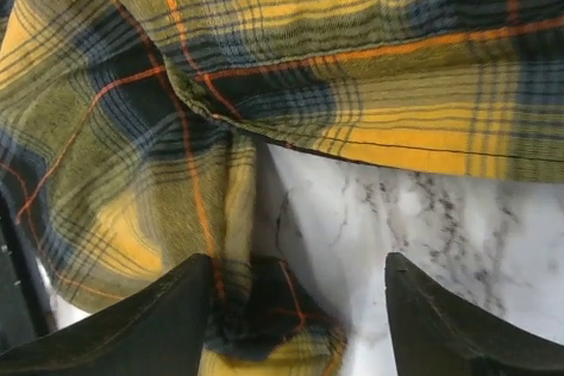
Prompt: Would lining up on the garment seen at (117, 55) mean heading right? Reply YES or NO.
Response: NO

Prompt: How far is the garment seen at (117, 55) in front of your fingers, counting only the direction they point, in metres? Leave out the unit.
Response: 0.071

